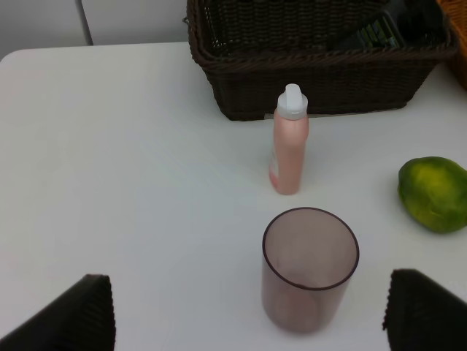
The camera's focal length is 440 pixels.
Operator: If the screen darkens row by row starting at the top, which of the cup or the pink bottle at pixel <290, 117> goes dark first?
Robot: the pink bottle
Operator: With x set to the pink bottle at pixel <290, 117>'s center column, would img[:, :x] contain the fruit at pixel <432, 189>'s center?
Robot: no
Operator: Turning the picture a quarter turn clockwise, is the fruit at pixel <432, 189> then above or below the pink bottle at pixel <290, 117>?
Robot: below
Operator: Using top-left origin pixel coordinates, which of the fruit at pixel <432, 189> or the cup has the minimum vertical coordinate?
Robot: the fruit
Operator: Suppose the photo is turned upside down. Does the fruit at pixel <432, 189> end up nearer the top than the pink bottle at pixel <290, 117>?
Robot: yes
